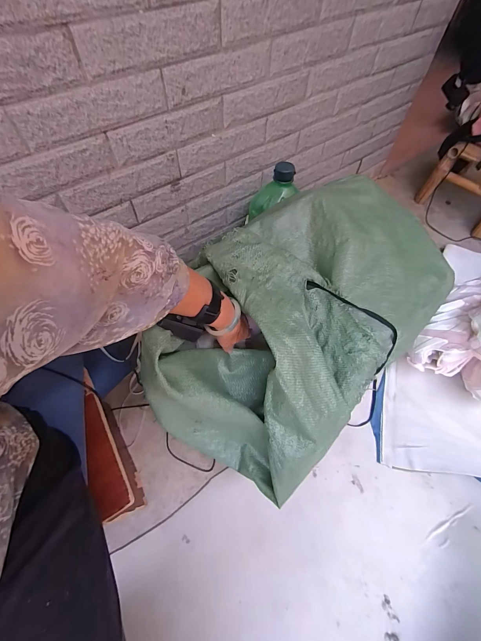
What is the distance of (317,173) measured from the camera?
923 millimetres

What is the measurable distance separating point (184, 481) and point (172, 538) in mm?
108

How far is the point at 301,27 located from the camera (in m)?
0.566

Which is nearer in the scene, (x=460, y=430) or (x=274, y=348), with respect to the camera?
(x=274, y=348)

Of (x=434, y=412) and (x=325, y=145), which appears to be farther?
(x=325, y=145)

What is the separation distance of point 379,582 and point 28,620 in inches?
25.12

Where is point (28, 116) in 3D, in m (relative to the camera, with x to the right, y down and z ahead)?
(-0.308, -0.295, 0.406)

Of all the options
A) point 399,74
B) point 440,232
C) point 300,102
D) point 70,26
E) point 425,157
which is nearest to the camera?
point 70,26

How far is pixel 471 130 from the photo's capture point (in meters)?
0.982

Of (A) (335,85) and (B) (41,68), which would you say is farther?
(A) (335,85)

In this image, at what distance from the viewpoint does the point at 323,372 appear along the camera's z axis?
448 mm

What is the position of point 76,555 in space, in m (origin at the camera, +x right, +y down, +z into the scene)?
(-0.160, 0.228, 0.272)

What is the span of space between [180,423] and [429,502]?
2.010 feet

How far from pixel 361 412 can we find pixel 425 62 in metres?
1.110

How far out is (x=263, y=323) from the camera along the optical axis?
421 millimetres

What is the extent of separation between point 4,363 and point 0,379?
0.011 m

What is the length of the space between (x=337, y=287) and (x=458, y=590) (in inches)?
25.39

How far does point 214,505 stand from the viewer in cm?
63.7

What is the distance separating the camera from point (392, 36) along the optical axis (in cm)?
73.5

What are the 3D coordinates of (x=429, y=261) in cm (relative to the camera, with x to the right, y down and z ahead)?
(39.6, -12.3, 58.7)

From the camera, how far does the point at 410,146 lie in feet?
4.519

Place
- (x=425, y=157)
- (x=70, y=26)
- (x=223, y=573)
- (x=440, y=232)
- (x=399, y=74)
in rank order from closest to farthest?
(x=70, y=26), (x=223, y=573), (x=399, y=74), (x=440, y=232), (x=425, y=157)

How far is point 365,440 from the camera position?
702mm
